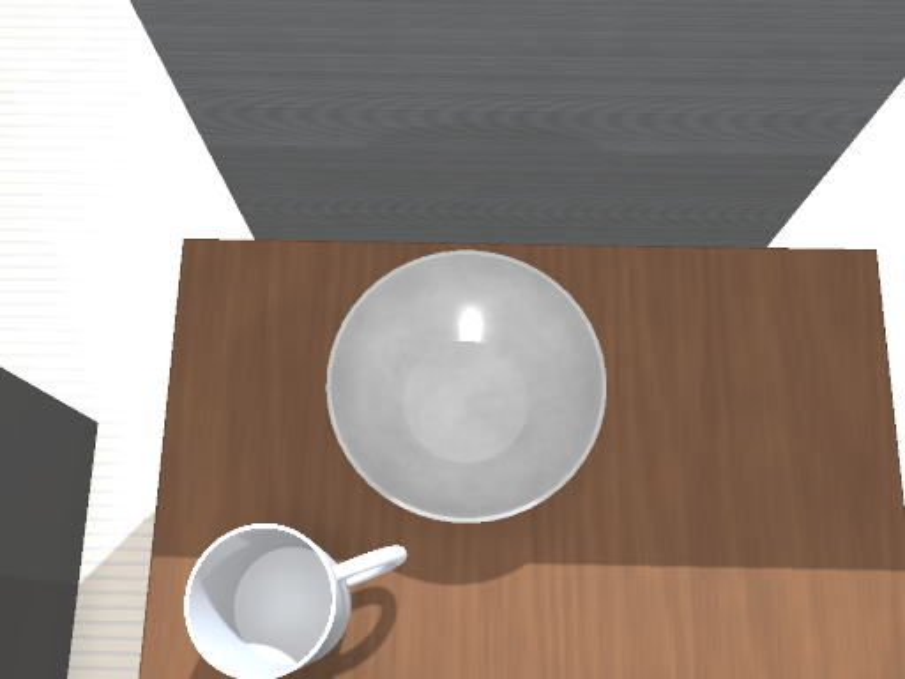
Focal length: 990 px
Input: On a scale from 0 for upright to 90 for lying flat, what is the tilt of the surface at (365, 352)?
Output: Approximately 39 degrees.
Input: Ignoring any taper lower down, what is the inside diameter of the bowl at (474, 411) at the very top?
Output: Approximately 17.5cm.
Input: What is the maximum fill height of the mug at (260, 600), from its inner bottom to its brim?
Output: Approximately 10.5cm.
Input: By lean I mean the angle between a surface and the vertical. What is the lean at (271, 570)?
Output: Approximately 90 degrees.
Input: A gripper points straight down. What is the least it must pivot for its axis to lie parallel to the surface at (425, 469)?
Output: Approximately 50 degrees.
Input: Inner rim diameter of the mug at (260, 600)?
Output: Approximately 8.0cm.
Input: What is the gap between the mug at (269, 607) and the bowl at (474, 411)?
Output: Approximately 2.2cm.
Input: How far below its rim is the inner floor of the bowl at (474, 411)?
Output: Approximately 5.7cm.
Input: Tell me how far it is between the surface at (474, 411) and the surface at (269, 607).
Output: Approximately 19.0cm.
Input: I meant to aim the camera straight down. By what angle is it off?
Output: Approximately 16 degrees.
